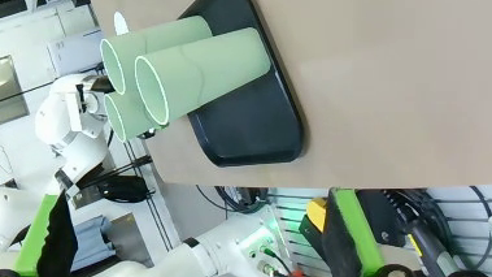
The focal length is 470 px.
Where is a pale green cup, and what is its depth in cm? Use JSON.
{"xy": [182, 78], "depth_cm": 53.4}
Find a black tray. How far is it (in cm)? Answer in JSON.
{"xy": [252, 125], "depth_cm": 69.8}
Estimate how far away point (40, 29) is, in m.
4.416
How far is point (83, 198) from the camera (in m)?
4.139
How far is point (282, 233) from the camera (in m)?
1.025
